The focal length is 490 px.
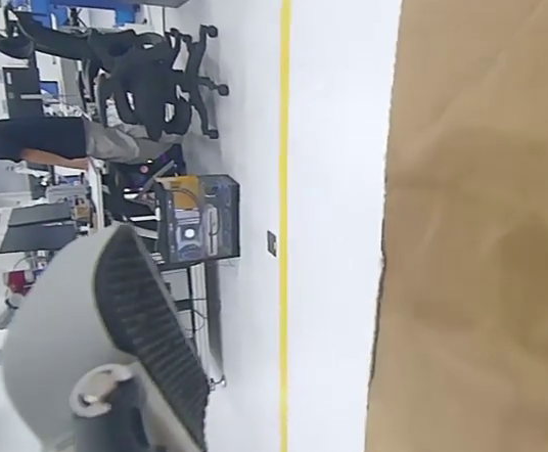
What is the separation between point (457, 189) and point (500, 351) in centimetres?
4.8

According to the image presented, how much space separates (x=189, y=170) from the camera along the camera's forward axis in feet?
12.31

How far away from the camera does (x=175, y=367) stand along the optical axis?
0.368 feet

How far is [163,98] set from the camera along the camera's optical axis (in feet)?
9.79

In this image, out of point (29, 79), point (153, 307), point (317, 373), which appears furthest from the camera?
point (29, 79)

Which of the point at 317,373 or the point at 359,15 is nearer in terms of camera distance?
the point at 359,15

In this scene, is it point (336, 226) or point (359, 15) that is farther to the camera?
point (336, 226)

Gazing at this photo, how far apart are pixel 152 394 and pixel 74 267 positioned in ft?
0.10

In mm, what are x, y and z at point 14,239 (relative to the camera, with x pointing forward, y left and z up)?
(2980, 1374, -78)

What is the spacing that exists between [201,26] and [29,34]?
32.26 inches

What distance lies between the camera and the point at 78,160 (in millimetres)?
3192

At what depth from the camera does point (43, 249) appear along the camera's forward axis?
290.6 cm

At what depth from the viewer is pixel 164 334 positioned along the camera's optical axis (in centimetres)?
11.5

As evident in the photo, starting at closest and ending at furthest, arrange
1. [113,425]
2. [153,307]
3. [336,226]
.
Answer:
[113,425], [153,307], [336,226]

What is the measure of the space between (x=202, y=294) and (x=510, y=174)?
345.1cm

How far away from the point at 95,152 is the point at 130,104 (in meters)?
0.44

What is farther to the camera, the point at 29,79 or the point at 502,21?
the point at 29,79

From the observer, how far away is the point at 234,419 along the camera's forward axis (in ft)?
11.88

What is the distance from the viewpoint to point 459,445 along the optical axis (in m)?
0.15

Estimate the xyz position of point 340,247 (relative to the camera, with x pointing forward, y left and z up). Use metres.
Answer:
(1.904, -0.258, -0.085)

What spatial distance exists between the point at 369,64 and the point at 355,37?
12.2cm

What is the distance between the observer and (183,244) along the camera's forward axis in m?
2.96

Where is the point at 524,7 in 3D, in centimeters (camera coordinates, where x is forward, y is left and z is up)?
(11.9, -6.5, 5.8)
